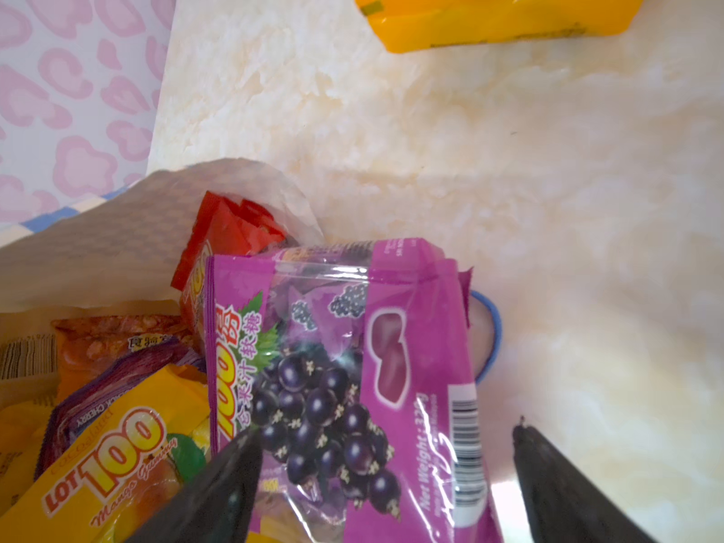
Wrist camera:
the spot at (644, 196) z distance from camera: 5.2 in.
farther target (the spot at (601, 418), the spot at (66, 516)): The spot at (66, 516).
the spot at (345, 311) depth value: 5.2 in.
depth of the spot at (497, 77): 7.0 in.
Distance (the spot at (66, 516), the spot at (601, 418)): 12.2 in.
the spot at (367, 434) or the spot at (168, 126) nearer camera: The spot at (367, 434).
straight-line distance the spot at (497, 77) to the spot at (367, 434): 7.8 in.
